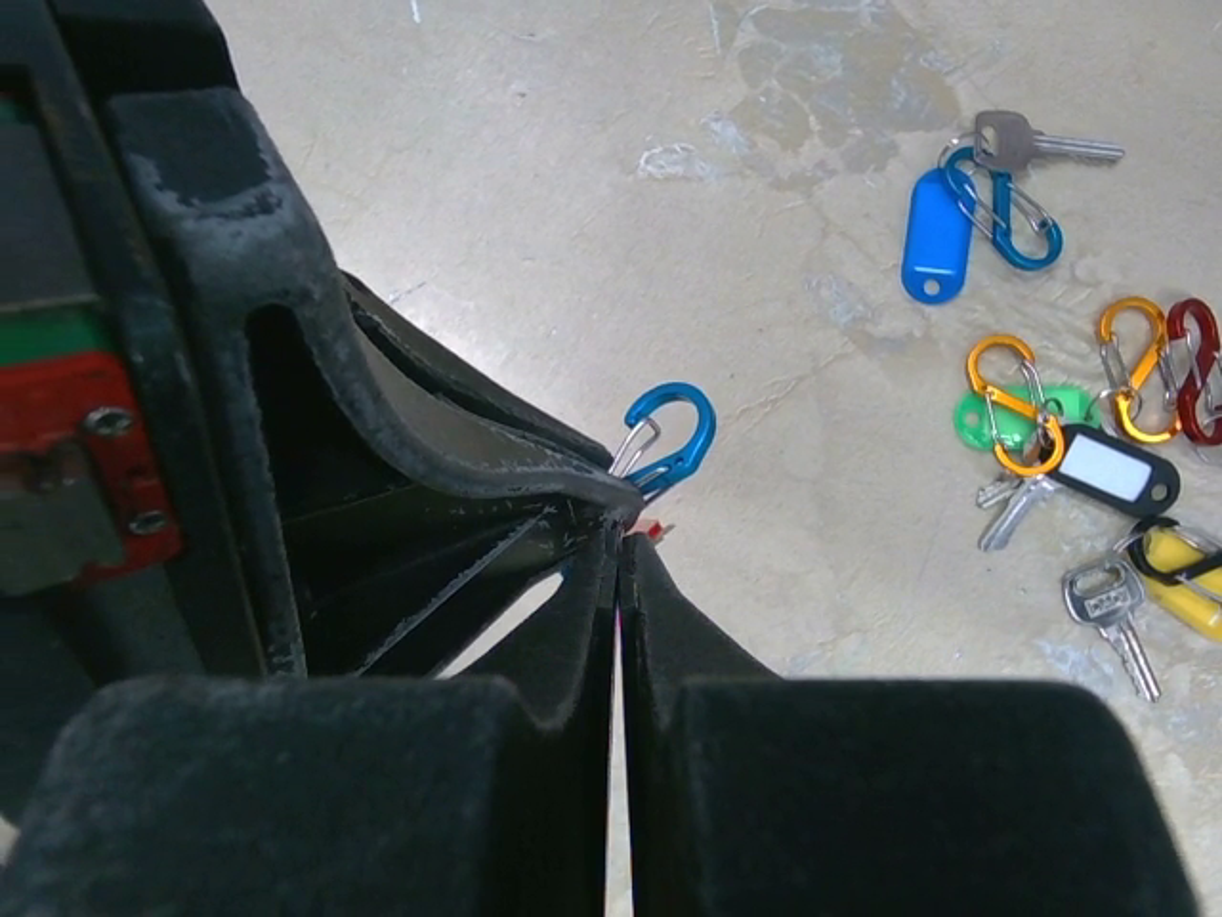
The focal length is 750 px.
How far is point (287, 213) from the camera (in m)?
0.05
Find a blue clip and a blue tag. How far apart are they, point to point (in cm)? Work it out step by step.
Blue clip: pixel (990, 220), depth ≈ 26.4 cm
Blue tag: pixel (940, 228), depth ≈ 26.5 cm
Gap in the image plane ≈ 1.8 cm
Depth gap = 26.5 − 26.4 = 0.1 cm
Total distance = √(gap in the image plane² + depth gap²) = √(1.8² + 0.1²) = 1.8 cm
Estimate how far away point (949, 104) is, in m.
0.27
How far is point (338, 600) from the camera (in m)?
0.11
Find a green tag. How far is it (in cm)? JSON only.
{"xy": [1066, 402], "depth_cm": 26.0}
